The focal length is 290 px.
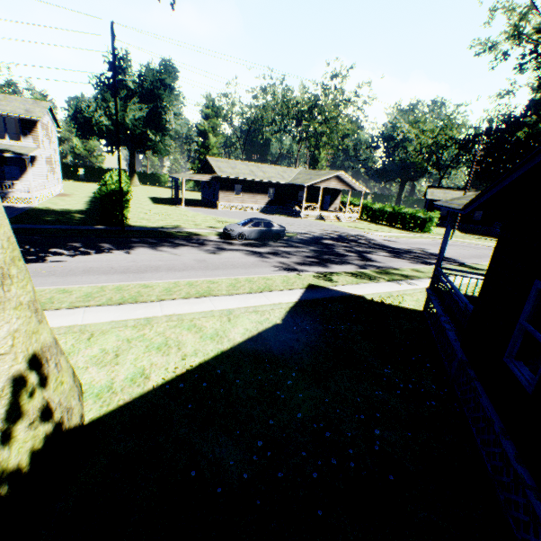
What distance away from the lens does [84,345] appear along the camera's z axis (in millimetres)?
7682

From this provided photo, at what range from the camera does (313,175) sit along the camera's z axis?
134 feet

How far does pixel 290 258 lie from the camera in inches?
729

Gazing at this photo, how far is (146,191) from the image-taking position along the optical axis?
177 ft

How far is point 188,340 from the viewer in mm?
8402

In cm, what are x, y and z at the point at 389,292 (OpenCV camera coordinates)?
(579, 108, 1384)

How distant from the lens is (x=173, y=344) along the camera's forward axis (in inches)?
320

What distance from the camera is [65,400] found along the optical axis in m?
4.74

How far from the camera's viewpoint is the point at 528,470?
409cm

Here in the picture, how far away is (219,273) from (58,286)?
21.0ft

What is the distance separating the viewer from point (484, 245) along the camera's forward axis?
32.6 meters

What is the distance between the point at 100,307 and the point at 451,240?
36690 millimetres

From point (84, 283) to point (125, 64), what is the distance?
208ft

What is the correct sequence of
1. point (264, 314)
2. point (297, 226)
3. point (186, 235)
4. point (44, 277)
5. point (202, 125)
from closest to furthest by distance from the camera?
1. point (264, 314)
2. point (44, 277)
3. point (186, 235)
4. point (297, 226)
5. point (202, 125)

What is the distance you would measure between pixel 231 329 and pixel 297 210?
108 feet

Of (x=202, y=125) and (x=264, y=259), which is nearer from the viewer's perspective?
(x=264, y=259)

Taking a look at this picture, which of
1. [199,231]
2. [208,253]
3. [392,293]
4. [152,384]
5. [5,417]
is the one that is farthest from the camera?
[199,231]

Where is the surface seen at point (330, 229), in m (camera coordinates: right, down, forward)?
(6.81, -4.62, 32.55)

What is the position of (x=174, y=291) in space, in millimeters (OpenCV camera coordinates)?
(-3757, 839, 11378)

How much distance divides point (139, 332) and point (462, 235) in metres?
43.7

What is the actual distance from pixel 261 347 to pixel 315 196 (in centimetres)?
3958

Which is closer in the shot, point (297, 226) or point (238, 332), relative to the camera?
point (238, 332)

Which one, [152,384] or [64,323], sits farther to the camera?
[64,323]
